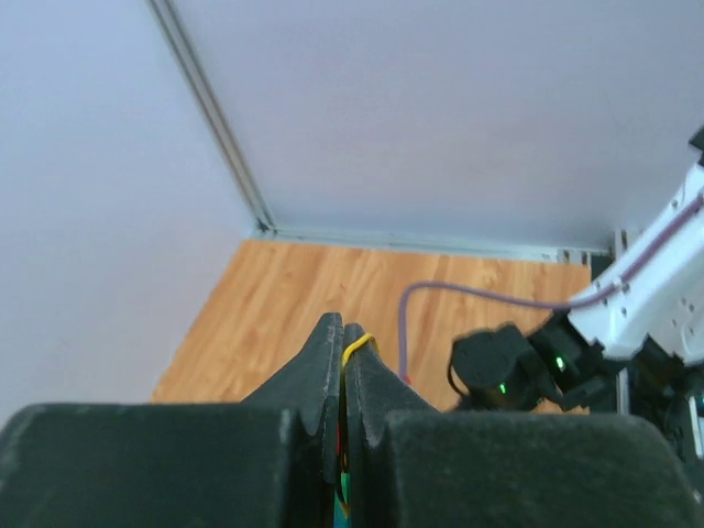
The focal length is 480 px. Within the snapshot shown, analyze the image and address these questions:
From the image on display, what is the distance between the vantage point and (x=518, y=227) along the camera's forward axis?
3.011ft

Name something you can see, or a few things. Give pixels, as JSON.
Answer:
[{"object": "thin yellow cable", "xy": [358, 343]}]

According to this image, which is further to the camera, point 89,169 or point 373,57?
point 373,57

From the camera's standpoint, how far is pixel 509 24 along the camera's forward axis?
25.83 inches

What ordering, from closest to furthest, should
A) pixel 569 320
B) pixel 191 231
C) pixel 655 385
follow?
1. pixel 569 320
2. pixel 655 385
3. pixel 191 231

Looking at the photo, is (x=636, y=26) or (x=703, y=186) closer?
(x=703, y=186)

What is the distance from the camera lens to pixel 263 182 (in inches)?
40.38

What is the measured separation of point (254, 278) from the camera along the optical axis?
98.1 cm

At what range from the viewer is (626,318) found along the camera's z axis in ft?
1.389

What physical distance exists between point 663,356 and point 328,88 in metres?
0.627

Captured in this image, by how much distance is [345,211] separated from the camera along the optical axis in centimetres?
102.1

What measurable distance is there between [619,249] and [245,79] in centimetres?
72.5

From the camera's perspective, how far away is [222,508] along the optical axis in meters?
0.030

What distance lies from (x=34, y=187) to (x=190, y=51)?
1.215 ft

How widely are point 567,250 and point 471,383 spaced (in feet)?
1.887

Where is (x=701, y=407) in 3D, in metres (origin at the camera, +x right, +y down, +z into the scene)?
(0.459, 0.189, 0.623)

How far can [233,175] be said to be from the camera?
39.76 inches

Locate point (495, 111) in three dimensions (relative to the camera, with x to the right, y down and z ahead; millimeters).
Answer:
(226, -241, 756)
